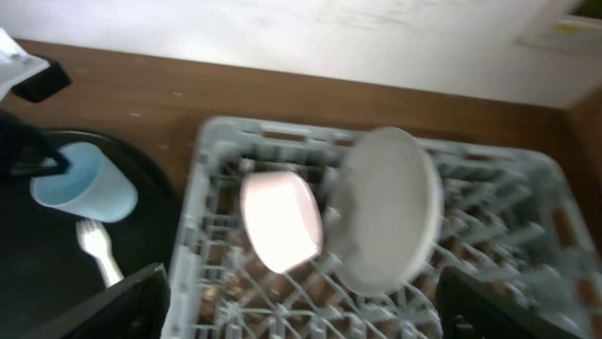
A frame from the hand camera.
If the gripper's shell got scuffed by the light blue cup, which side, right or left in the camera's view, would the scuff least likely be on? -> Right
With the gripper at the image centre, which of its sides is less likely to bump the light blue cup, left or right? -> Right
